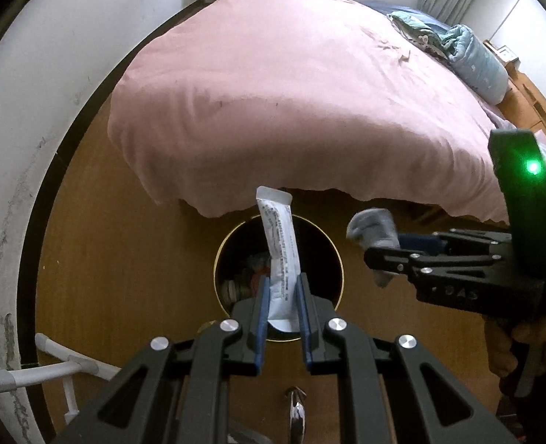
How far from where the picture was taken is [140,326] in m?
0.507

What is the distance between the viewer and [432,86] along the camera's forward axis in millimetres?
632

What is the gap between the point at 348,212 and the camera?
30.53 inches

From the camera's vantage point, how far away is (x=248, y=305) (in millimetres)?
96

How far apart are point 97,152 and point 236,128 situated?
77.6cm

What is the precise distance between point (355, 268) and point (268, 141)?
542 mm

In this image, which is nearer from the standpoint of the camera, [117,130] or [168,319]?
[117,130]

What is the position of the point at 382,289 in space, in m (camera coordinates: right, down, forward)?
(0.373, 0.232, 0.686)

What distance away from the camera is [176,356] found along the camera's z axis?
6.4 centimetres

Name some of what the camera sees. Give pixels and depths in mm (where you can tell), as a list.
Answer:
- brown wood floor (109, 266): 549 mm
- white wall (42, 78)
- green light (534, 167)
- pink cover (300, 107): 314 mm
- round black trash bin (223, 266)
- white rack (61, 370)

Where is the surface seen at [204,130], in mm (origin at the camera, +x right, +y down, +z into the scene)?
(-101, -135, 306)

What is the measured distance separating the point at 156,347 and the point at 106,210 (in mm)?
763

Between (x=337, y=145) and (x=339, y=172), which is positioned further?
(x=339, y=172)

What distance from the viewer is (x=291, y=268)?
13.7cm

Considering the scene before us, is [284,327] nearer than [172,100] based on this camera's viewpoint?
Yes

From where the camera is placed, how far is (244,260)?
605mm

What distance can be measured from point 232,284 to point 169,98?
462 mm

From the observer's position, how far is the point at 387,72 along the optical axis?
0.527 m
